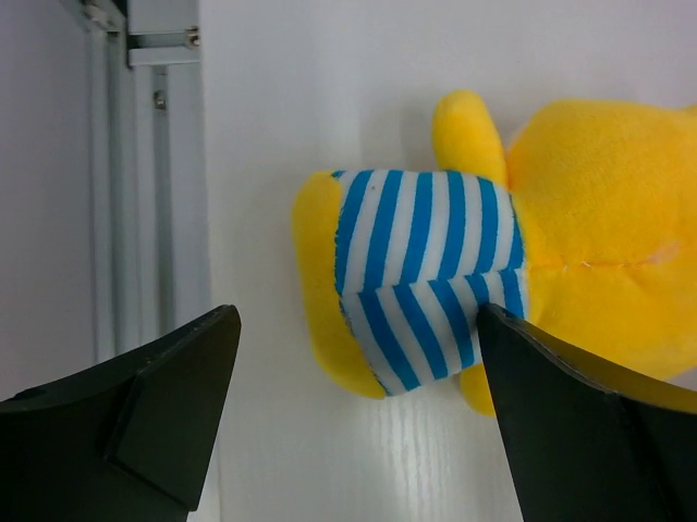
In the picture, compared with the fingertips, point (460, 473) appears lower.
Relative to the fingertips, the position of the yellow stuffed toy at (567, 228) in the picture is higher.
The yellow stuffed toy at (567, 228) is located 8 cm from the end effector's fingertips.
